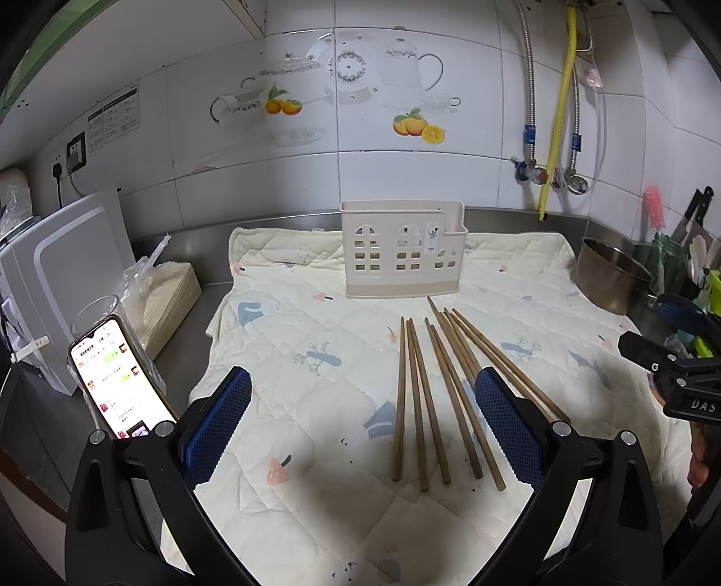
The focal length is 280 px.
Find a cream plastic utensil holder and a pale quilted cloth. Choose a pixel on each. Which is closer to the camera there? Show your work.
Cream plastic utensil holder: pixel (401, 247), depth ≈ 39.8 cm
Pale quilted cloth: pixel (301, 495), depth ≈ 18.2 cm
Compare the depths: 18.2 < 39.8
Answer: pale quilted cloth
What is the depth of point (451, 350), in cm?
33.3
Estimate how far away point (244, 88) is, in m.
0.359
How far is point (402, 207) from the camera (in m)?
0.430
